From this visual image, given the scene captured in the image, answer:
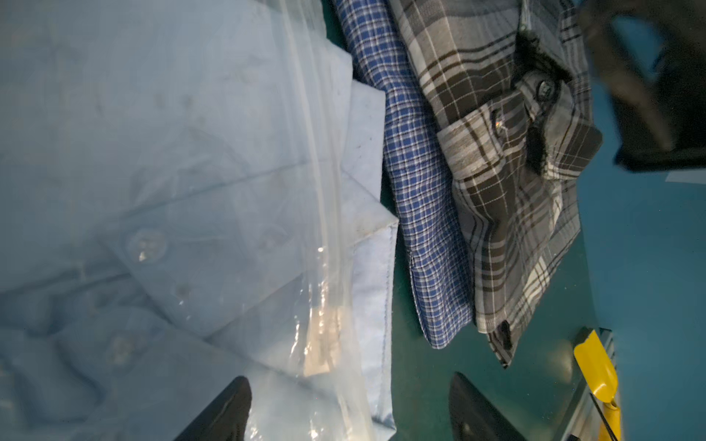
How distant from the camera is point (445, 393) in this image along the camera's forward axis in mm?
197

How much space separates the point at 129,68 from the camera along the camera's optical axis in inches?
3.69

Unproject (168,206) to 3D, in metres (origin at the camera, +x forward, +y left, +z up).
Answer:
(0.097, 0.071, 0.006)

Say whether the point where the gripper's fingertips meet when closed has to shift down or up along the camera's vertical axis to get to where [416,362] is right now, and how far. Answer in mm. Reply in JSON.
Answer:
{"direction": "down", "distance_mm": 43}

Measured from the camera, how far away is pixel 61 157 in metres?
0.08

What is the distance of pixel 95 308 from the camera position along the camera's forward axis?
0.09m

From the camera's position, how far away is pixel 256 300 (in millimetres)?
114

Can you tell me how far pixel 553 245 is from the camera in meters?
0.23

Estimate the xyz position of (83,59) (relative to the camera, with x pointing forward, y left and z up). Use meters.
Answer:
(0.087, 0.094, 0.055)

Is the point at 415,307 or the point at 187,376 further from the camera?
the point at 415,307

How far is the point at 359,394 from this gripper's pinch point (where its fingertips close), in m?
0.06

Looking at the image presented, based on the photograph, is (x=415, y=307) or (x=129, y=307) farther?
(x=415, y=307)

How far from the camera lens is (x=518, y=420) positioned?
10.28 inches

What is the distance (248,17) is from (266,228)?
0.09 m

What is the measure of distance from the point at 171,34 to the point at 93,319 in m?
0.11

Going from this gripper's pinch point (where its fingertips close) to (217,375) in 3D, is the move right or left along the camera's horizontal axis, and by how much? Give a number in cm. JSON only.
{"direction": "left", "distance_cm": 5.6}

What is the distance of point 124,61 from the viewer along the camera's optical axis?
0.09 metres

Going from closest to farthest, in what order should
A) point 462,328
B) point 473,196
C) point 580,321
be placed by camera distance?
point 473,196
point 462,328
point 580,321

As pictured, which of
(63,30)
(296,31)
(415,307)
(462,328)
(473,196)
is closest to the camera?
(63,30)

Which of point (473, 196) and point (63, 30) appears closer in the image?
point (63, 30)

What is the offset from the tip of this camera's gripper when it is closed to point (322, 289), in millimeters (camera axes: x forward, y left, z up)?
(34, 14, 18)

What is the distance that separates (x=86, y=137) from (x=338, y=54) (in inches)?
4.31

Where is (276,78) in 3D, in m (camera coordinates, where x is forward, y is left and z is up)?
(0.115, 0.034, 0.063)

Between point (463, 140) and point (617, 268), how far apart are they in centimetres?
46.0

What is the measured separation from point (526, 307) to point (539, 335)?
0.13 meters

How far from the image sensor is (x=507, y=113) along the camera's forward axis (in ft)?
0.48

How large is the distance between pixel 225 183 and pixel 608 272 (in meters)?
0.57
